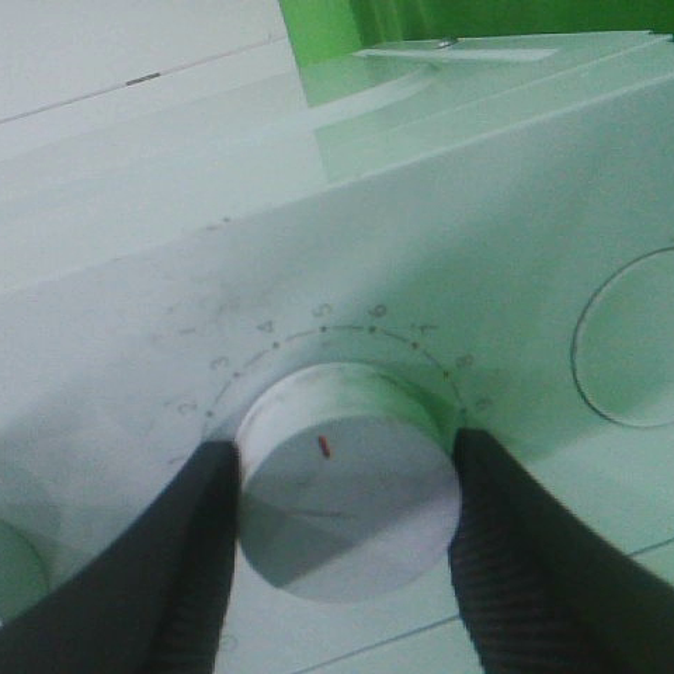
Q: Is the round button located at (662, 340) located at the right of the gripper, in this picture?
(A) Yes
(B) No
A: (A)
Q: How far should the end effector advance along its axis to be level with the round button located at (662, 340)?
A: 1.3 centimetres
